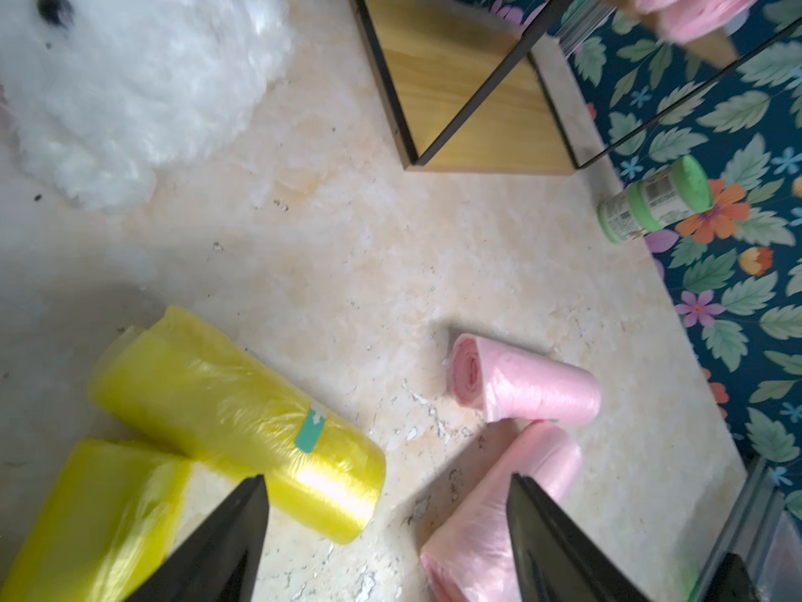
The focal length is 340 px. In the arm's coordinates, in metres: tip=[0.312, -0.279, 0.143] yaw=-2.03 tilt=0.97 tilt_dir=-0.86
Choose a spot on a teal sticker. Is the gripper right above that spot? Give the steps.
Teal sticker: pixel (311, 429)
Where the gripper would land: (311, 478)
Error right in the image ≈ -0.001 m
Error up in the image ≈ 0.021 m
Image right, in the arm's axes = (cos(yaw), sin(yaw)) = (cos(-2.03), sin(-2.03)) = (-0.443, -0.896)
Image up, in the arm's axes = (-sin(yaw), cos(yaw)) = (0.896, -0.443)
Move = error right · image right + error up · image up = -0.001 · (-0.443, -0.896) + 0.021 · (0.896, -0.443) = (0.019, -0.008) m
Goal = tip + move = (0.312, -0.279) + (0.019, -0.008) = (0.331, -0.287) m
Distance to move = √(0.019² + (-0.008)²) = 0.021 m
Lined up (within 0.02 m)? 0.021 ≥ 0.02, so no
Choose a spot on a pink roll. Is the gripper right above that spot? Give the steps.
Pink roll: pixel (505, 381)
Where the gripper would land: (311, 478)
Error right in the image ≈ 0.137 m
Error up in the image ≈ 0.054 m
Image right, in the arm's axes = (cos(yaw), sin(yaw)) = (cos(-2.03), sin(-2.03)) = (-0.443, -0.896)
Image up, in the arm's axes = (-sin(yaw), cos(yaw)) = (0.896, -0.443)
Move = error right · image right + error up · image up = 0.137 · (-0.443, -0.896) + 0.054 · (0.896, -0.443) = (-0.012, -0.147) m
Goal = tip + move = (0.312, -0.279) + (-0.012, -0.147) = (0.300, -0.426) m
Distance to move = √((-0.012)² + (-0.147)²) = 0.147 m
Lined up (within 0.02 m)? 0.147 ≥ 0.02, so no
